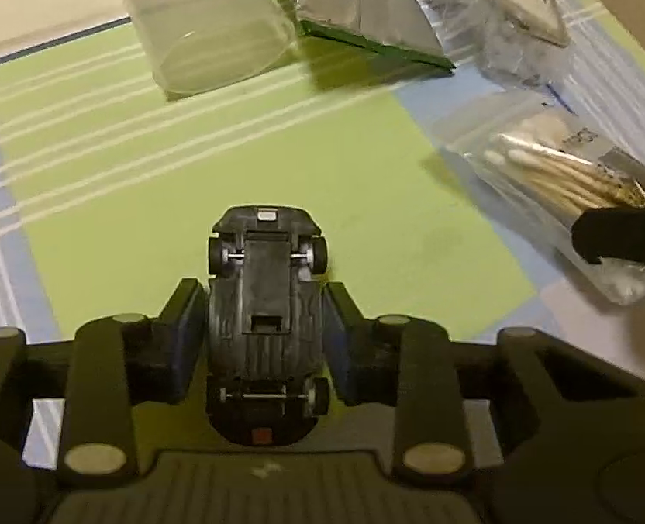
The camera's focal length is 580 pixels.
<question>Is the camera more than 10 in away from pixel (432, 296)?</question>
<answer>No</answer>
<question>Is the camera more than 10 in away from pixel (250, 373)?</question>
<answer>No</answer>
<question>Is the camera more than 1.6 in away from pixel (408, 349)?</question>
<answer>Yes</answer>
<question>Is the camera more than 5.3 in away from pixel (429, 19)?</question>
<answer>Yes</answer>
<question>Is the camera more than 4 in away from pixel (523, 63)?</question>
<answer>Yes</answer>
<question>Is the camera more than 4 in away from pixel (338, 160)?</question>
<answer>Yes</answer>
